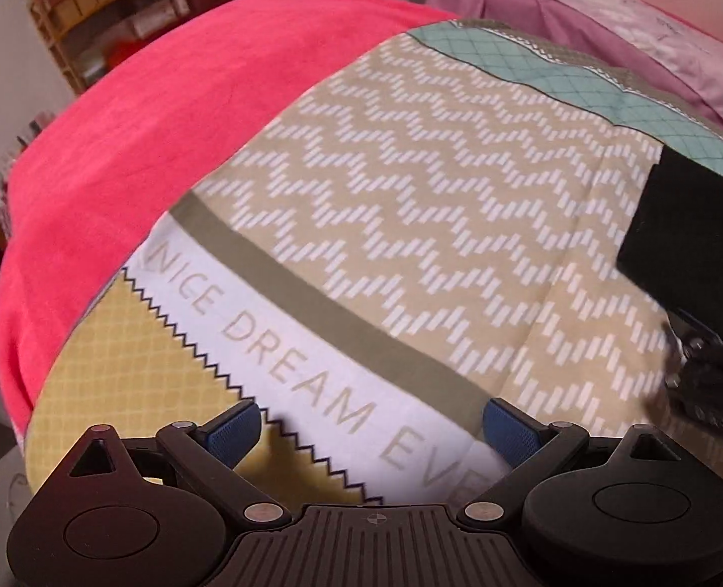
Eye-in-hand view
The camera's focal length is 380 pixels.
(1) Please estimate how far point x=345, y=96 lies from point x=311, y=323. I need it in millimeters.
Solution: 198 mm
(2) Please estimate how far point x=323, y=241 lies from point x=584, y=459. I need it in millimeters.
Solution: 186 mm
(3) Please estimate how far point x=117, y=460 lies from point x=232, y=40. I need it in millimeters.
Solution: 386 mm
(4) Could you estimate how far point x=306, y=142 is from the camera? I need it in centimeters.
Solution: 26 cm
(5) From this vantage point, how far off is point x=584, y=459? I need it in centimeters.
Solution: 8 cm
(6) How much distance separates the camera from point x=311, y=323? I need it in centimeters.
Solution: 20 cm
